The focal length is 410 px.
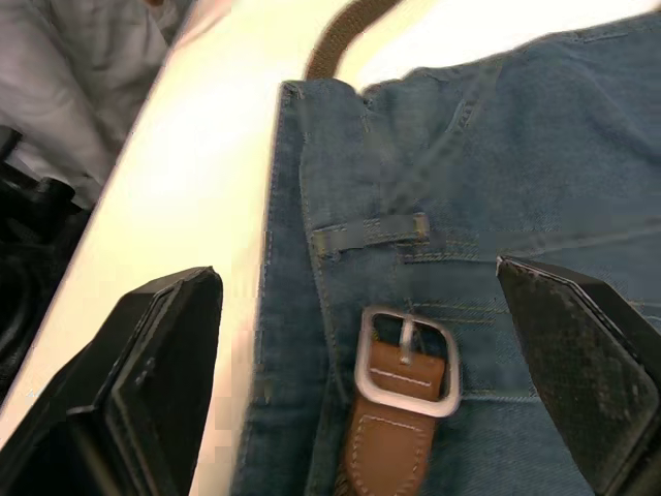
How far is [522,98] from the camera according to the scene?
0.655 ft

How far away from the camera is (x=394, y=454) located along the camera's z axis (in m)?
0.124

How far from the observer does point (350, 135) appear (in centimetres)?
19.4

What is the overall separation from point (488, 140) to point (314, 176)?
0.277ft

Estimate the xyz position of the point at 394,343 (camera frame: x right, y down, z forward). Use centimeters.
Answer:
(2.2, 3.5, 14.5)

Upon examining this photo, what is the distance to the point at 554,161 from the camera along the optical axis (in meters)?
0.185

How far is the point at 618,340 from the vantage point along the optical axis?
62 mm

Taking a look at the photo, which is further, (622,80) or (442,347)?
(622,80)

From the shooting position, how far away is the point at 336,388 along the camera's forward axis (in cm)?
14.4

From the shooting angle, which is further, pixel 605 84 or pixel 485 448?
pixel 605 84

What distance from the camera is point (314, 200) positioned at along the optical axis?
0.176 metres

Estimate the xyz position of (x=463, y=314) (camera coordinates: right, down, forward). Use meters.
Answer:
(0.050, 0.027, 0.155)

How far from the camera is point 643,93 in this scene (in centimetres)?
20.1

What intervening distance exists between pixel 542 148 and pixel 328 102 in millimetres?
104

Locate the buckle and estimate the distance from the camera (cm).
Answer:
(407,360), 13.5 cm

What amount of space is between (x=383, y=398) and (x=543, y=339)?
60 mm

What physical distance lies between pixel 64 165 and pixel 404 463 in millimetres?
704

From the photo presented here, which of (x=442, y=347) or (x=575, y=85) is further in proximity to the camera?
(x=575, y=85)
